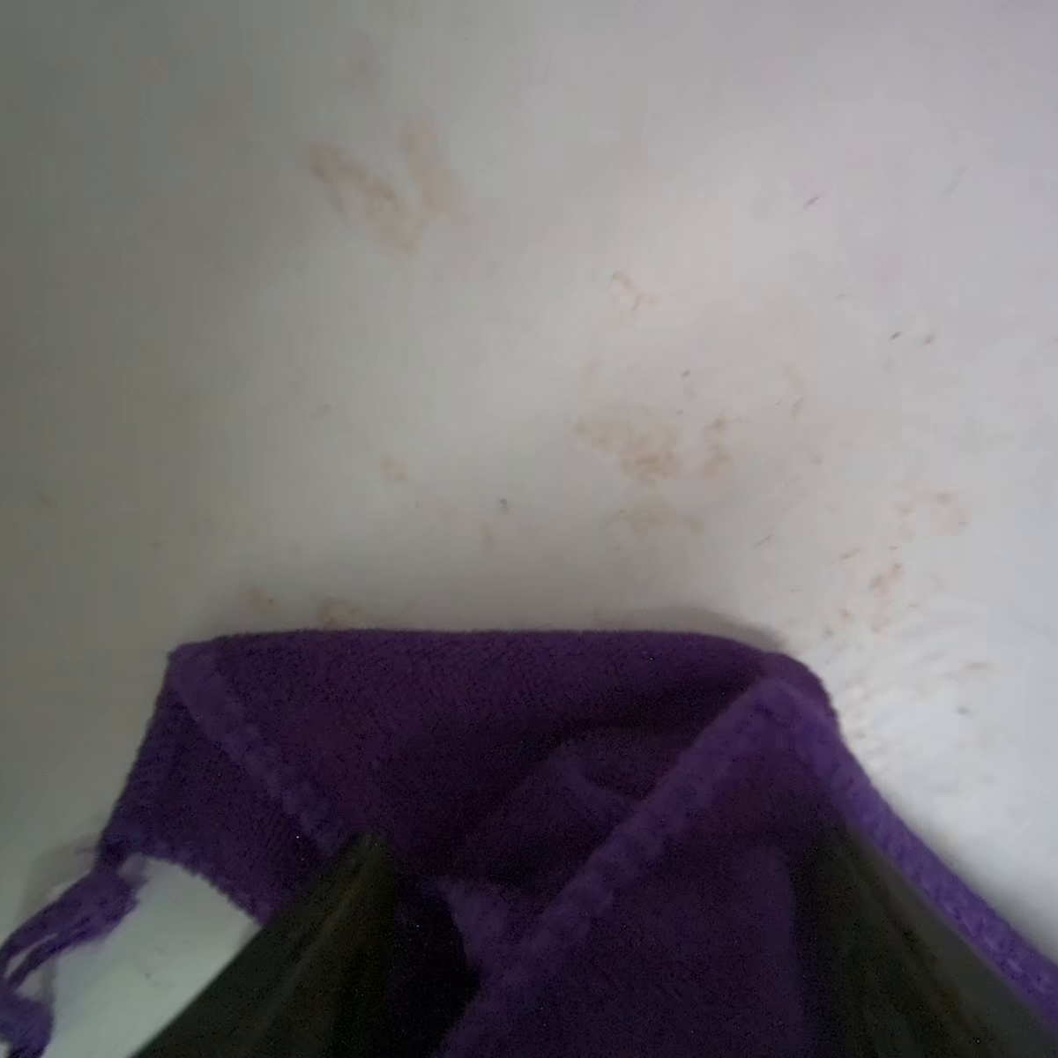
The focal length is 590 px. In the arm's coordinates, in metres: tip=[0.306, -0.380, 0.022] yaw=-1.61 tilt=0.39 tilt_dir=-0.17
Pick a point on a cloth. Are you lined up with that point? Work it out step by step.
Cloth: pixel (459, 715)
Where the gripper would land: (606, 806)
Error right in the image ≈ -0.024 m
Error up in the image ≈ 0.022 m
Image right, in the arm's axes = (cos(yaw), sin(yaw)) = (cos(-1.61), sin(-1.61)) = (-0.039, -0.999)
Image up, in the arm's axes = (-sin(yaw), cos(yaw)) = (0.999, -0.039)
Move = error right × image right + error up × image up = -0.024 × (-0.039, -0.999) + 0.022 × (0.999, -0.039) = (0.023, 0.023) m
New position = tip + move = (0.306, -0.380) + (0.023, 0.023) = (0.329, -0.357) m
Distance to move = √(0.023² + 0.023²) = 0.033 m
Lined up (within 0.02 m)? 0.033 ≥ 0.02, so no
